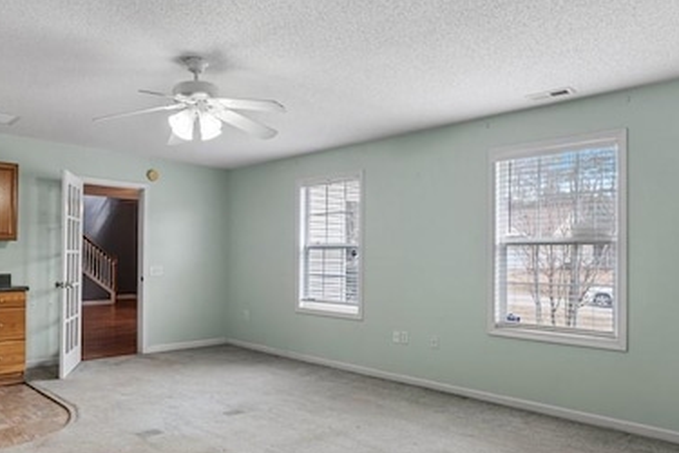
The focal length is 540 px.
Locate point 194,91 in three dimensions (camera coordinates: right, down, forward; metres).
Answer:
(-0.89, -0.81, 3.24)

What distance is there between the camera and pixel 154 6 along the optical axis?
104 inches

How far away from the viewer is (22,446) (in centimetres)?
314

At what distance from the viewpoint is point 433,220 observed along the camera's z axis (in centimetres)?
531

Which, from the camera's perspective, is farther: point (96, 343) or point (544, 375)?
point (96, 343)

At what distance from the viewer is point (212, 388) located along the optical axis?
4.82m

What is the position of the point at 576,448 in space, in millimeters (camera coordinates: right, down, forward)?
(1514, 1452, 3720)

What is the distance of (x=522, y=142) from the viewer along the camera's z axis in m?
4.78

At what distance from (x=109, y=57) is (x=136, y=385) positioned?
3.01m

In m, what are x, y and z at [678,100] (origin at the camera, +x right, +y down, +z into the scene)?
(2.25, -0.84, 4.08)

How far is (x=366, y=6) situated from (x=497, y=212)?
104 inches

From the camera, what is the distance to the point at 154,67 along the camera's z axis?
350 centimetres

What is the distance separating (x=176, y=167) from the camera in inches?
269

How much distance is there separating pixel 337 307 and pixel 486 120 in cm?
252

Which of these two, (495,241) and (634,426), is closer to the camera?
(634,426)

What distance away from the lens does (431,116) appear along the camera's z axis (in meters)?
4.93

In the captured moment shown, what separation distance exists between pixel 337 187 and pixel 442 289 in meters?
1.77

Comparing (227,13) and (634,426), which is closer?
(227,13)

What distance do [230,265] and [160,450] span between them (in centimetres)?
422

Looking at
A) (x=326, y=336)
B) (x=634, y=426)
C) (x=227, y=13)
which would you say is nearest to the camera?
(x=227, y=13)

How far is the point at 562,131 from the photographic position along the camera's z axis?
4.58 meters

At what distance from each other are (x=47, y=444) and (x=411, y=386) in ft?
10.7

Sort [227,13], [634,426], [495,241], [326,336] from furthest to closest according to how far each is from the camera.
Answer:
[326,336] → [495,241] → [634,426] → [227,13]
